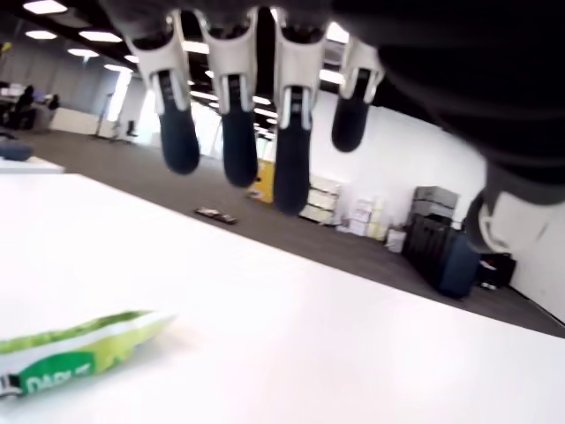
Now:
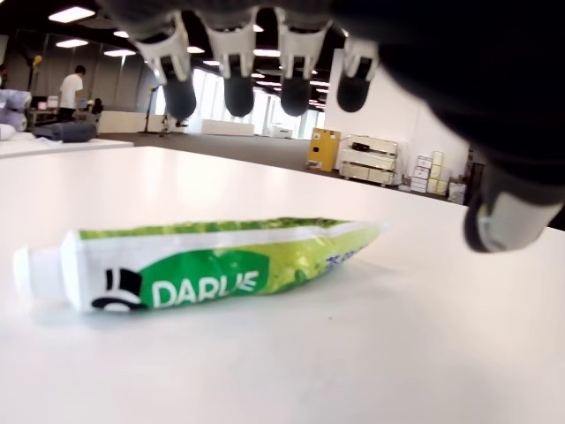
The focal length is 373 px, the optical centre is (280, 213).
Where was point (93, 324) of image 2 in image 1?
out of view
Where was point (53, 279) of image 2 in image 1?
out of view
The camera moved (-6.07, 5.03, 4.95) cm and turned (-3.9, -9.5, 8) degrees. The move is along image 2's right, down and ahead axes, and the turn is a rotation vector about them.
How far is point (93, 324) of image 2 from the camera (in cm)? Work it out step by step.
In image 1: out of view, so can't triangulate
Depth by eye ≈ 10.1 cm
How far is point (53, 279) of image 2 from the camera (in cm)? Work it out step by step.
In image 1: out of view, so can't triangulate
Depth by eye ≈ 9.0 cm
